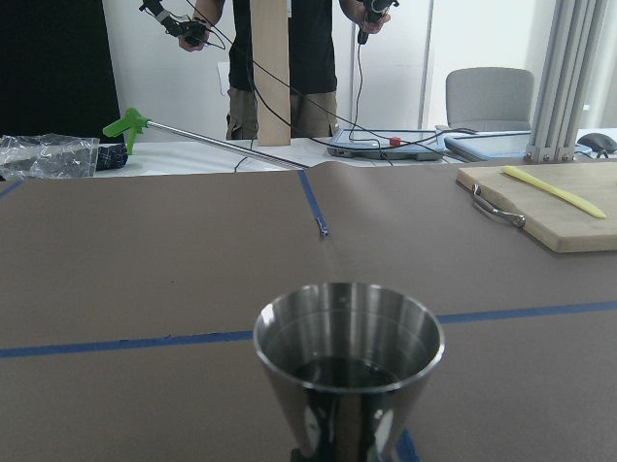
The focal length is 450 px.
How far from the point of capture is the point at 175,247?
0.446 metres

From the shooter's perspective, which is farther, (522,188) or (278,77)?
(278,77)

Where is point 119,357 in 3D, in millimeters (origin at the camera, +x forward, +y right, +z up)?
(297, -125, -84)

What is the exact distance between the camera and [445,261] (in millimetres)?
415

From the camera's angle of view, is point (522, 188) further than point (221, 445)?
Yes

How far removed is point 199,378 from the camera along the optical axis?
0.280 m

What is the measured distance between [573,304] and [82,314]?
0.378 m

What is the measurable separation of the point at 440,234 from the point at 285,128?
83.4cm

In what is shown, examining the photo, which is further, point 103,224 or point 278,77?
point 278,77

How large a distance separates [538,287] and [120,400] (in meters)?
0.324

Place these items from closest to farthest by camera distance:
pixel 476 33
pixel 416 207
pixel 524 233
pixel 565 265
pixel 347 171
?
pixel 565 265 → pixel 524 233 → pixel 416 207 → pixel 347 171 → pixel 476 33

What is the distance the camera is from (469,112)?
83.66 inches

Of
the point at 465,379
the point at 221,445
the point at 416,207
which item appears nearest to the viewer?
the point at 221,445

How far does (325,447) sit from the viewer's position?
0.530ft

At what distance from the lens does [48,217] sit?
1.704 ft

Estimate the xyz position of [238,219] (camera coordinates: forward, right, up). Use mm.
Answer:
(510, -79, 13)

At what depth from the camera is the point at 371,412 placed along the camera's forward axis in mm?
151

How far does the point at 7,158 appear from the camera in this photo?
0.861 metres

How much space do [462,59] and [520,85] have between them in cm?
44.3

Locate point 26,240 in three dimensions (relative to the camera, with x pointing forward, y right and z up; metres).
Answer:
(0.465, -0.290, -0.010)

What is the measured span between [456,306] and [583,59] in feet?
1.617

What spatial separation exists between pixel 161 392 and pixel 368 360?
14.0 centimetres

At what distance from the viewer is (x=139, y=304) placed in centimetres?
35.5
